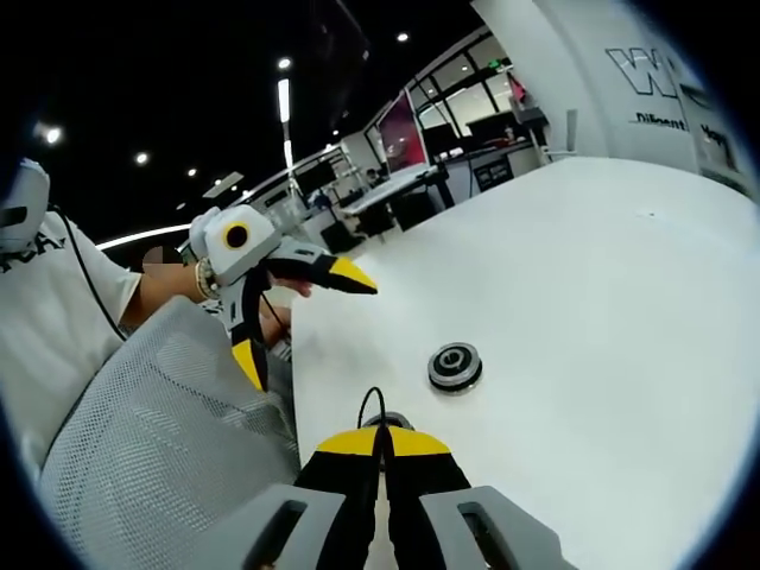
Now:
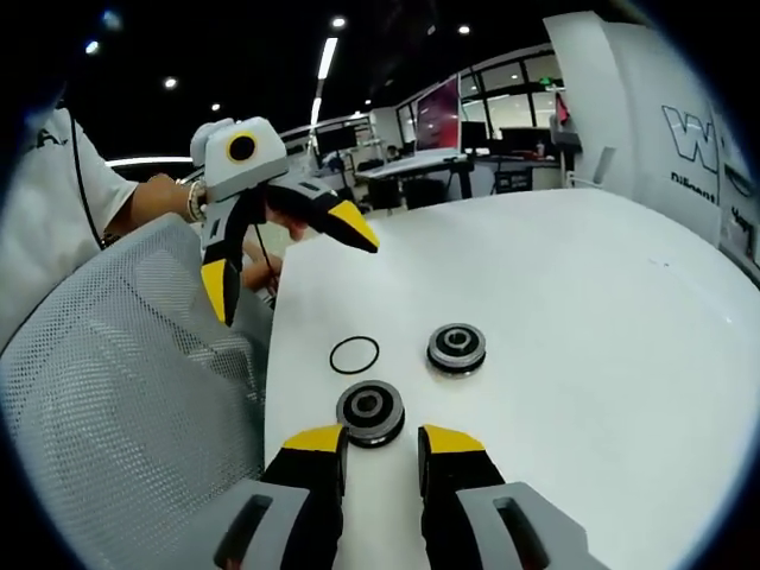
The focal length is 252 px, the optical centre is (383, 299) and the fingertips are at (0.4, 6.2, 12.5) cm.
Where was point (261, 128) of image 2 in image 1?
[249, 215]
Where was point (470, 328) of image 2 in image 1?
[463, 345]
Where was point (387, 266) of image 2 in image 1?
[388, 299]
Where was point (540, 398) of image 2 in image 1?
[538, 395]
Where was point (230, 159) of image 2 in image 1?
[230, 248]
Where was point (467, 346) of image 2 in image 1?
[461, 363]
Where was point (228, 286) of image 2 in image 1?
[258, 362]
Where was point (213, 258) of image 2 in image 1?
[239, 339]
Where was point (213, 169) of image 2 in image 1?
[217, 258]
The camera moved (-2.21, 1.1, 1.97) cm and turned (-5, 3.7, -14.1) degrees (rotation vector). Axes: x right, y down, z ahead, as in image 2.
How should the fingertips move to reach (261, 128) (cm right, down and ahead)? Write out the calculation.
Match in image 1: (249, 215)
Lens distortion: too large to triangulate
Depth ≈ 16.1 cm
Right of the camera ≈ -10.4 cm
Down from the camera ≈ -14.6 cm
From the fingertips = (right, down, depth) - fingertips = (-10.4, -14.6, 16.1) - (0.4, 6.2, 12.5) = (-10.8, -20.8, 3.6) cm
Between the fingers? no
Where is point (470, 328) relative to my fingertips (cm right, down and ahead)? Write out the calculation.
Match in image 1: (463, 345)
Lens distortion: small
With the camera's turn undone = (463, 345) rotated by (5, -3.7, 14.1) degrees = (434, 338)
Parallax in x = 434 - 470 = -36 px
Pixels from centre = 434 - 383 = 51 px
Depth = (focal length × move right - pixels from centre × move ahead) / parallax = (252 × (-2.21) - 51 × 1.97) / (-36) = (-556.92 - 100.47) / (-36) = -657.39 / (-36) = 18.3 cm
Right of the camera ≈ 6.6 cm
Down from the camera ≈ 2.2 cm
From the fingertips = (right, down, depth) - fingertips = (6.6, 2.2, 18.3) - (0.4, 6.2, 12.5) = (6.2, -4.0, 5.8) cm
Between the fingers? no
